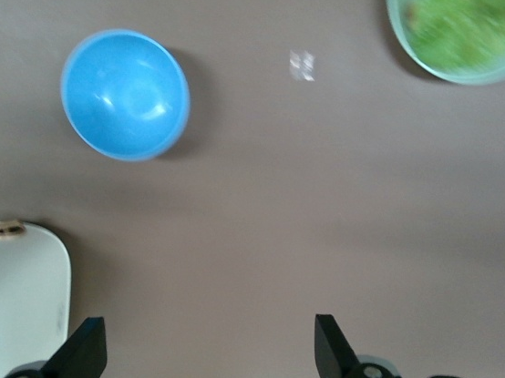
distance the white appliance at column 5, row 275 and the blue bowl at column 125, row 89
Roughly 9.6 inches.

I need the width of the blue bowl at column 125, row 89.
Roughly 5.5 inches.

